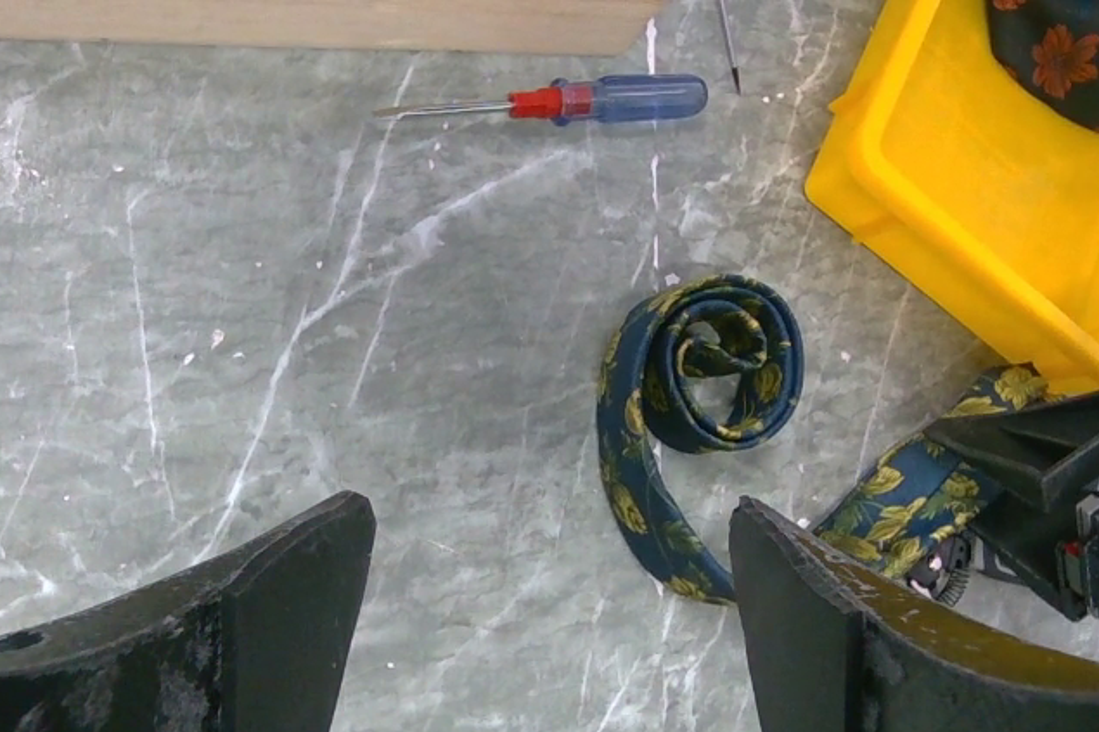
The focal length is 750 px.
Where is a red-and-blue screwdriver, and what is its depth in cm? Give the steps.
Location: (618, 99)
Opposite edges: (377, 111), (706, 94)
Size in the image = sqrt((706 - 377)^2 + (111 - 94)^2) = 329 px
Actual size: about 15.8 cm
Distance = focal length * actual size / size in the image = 750 * 15.8 / 329 = 36.0 cm
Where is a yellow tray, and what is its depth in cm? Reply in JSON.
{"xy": [1041, 220], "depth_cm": 47.8}
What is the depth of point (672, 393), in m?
0.32
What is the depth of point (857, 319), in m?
0.41
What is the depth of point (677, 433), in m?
0.34
